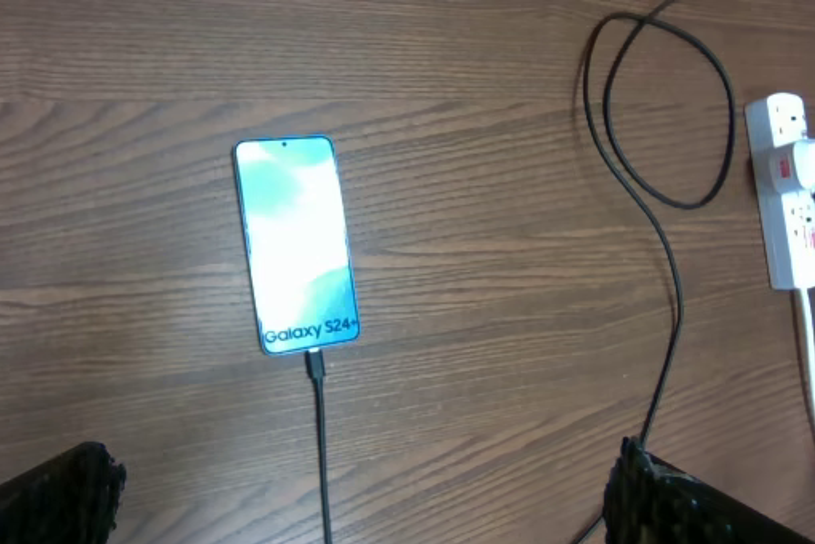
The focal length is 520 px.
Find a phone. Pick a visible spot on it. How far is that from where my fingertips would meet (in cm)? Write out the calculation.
Where the fingertips would meet: pixel (363, 473), depth ≈ 9.5 cm
Phone: pixel (288, 170), depth ≈ 38.5 cm
Forward = object depth - fingertip depth = 38.5 - 9.5 = 29.0 cm
Right of the fingertips ≈ -5.8 cm
Down from the fingertips ≈ -12.1 cm
Total distance = sqrt(forward^2 + right^2 + down^2) = sqrt(29.0^2 + (-5.8)^2 + (-12.1)^2) = 32.0 cm
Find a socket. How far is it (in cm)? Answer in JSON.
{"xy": [774, 114], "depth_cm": 53.6}
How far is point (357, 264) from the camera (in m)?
0.408
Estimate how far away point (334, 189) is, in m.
0.396
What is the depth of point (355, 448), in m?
0.402
